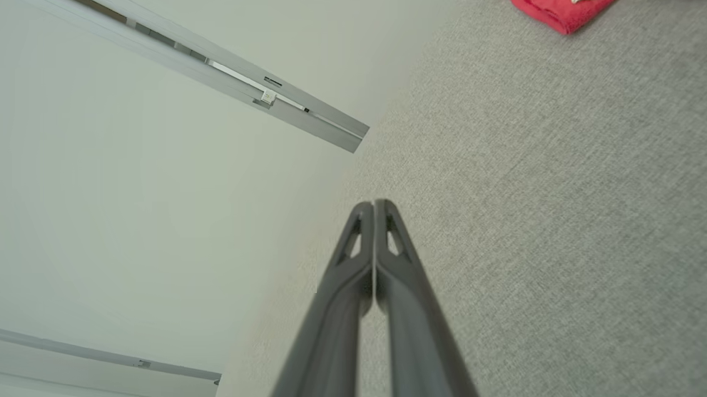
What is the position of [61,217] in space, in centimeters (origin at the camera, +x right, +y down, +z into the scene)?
(-69.2, 4.4, 83.6)

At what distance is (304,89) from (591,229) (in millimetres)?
648

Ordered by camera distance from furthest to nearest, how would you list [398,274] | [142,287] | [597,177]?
1. [142,287]
2. [597,177]
3. [398,274]

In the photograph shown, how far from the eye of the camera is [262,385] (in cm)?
42.1

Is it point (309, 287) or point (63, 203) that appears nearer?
point (309, 287)

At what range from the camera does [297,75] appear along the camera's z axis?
702 mm

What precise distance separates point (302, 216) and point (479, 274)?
732 millimetres

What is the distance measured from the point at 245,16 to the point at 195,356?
42.29 inches

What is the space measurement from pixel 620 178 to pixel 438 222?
113 mm

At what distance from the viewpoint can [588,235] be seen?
6.11 inches

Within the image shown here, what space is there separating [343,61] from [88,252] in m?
0.802

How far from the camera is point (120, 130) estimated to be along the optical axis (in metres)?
0.734

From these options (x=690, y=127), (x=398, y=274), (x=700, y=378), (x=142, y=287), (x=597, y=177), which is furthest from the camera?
(x=142, y=287)

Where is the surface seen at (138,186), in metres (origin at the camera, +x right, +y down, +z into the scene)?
(-0.494, -0.028, 0.813)

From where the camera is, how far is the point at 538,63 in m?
0.214

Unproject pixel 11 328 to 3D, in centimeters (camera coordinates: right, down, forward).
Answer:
(-100.0, 38.3, 102.4)

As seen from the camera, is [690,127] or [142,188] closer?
[690,127]

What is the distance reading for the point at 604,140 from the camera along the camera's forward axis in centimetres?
16.2

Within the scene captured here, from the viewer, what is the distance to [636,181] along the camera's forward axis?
0.475 feet

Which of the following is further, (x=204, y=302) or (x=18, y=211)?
(x=204, y=302)

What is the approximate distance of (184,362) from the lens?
1202 millimetres

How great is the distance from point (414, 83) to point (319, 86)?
38.8cm

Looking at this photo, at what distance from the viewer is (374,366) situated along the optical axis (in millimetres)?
250
